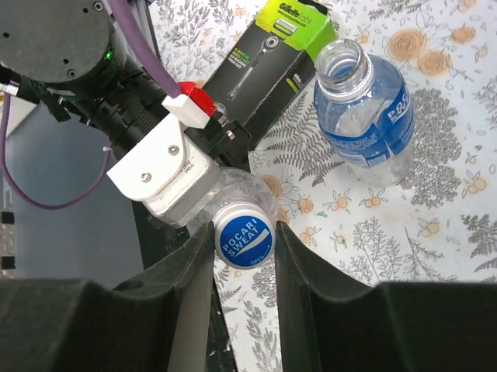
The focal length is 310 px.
In the camera image, which way does the gripper travel when it goes straight from the bottle at (363, 105) over to the blue-topped white cap at (245, 239): right or left?
left
Someone told to hand over the right one of the blue-topped white cap at (245, 239) and the bottle at (363, 105), as seen in this photo, gives the blue-topped white cap at (245, 239). Was that wrong?
yes
